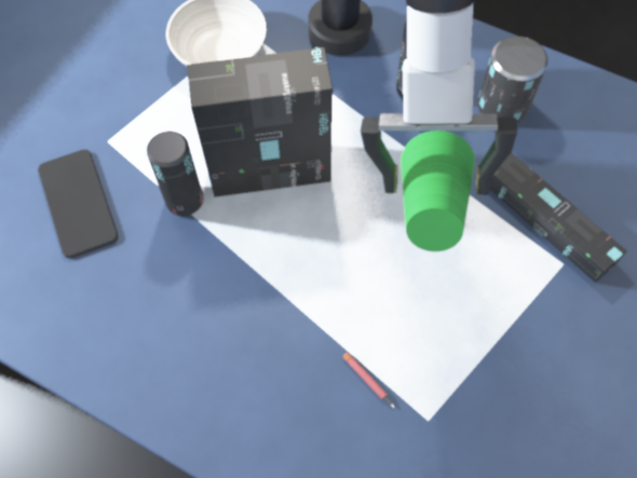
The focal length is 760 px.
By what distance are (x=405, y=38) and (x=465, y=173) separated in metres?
0.336

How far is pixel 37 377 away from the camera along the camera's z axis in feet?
3.061

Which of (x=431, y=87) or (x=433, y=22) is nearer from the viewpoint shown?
(x=433, y=22)

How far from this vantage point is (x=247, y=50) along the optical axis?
3.766 ft

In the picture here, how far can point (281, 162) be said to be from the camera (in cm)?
99.0

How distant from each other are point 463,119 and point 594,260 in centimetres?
37.3

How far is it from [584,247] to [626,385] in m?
0.175

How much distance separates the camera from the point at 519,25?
1.993 metres

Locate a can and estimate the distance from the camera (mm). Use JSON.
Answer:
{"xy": [512, 78], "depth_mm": 998}

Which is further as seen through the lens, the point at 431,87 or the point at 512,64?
the point at 512,64

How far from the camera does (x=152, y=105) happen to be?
111.4 cm

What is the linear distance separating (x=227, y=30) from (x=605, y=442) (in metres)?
0.784

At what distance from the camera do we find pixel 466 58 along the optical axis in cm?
64.4

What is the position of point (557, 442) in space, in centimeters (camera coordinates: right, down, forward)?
(28.0, 23.9, 89.5)

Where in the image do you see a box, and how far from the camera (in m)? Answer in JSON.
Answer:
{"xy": [263, 120], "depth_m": 0.901}

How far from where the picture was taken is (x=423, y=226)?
28.06 inches

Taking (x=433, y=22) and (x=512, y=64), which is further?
(x=512, y=64)

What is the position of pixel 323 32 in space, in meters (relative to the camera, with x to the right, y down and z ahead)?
(0.007, -0.305, 1.127)

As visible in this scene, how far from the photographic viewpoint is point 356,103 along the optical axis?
1.113 m
